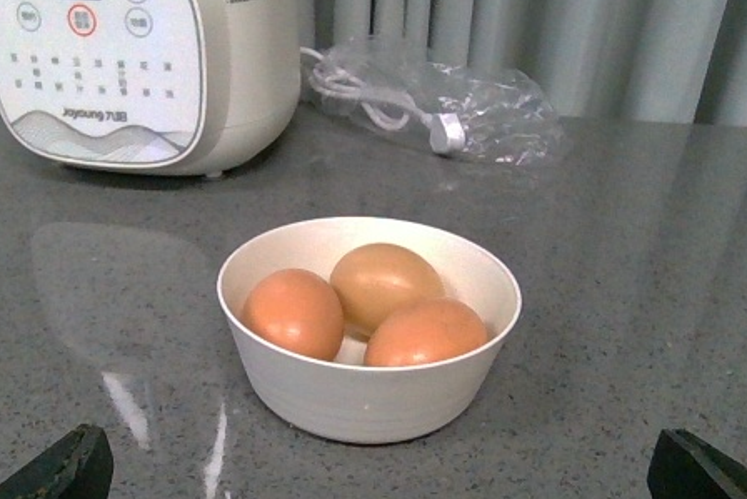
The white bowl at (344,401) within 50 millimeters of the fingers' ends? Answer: No
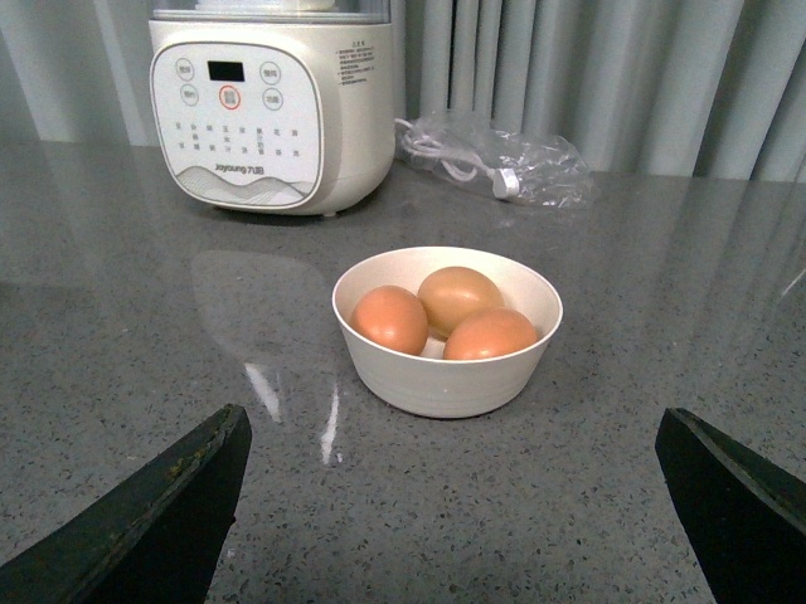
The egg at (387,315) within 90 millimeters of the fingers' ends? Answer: No
